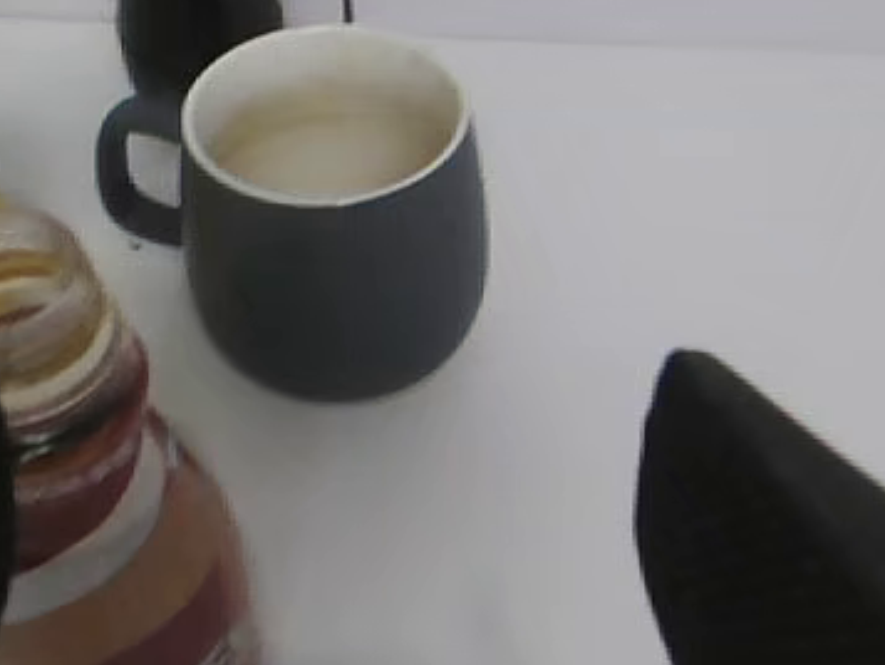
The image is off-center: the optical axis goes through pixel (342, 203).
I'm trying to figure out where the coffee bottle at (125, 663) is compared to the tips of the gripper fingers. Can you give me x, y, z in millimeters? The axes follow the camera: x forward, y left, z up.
97, 38, -57
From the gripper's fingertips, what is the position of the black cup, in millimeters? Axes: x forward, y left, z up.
177, 2, 19
